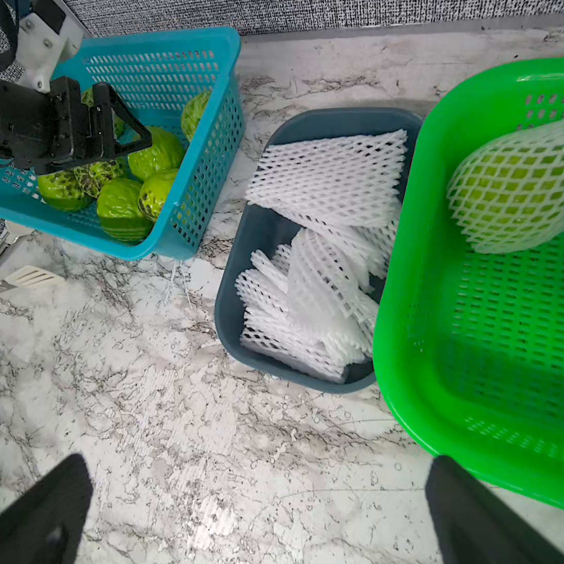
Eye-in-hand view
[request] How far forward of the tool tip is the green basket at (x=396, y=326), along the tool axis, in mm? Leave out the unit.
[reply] 137
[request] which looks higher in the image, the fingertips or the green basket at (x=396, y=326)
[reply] the green basket at (x=396, y=326)
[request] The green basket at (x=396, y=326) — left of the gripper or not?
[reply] no
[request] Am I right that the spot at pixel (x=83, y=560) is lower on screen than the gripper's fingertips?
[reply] yes
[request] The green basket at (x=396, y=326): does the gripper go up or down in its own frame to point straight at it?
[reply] down
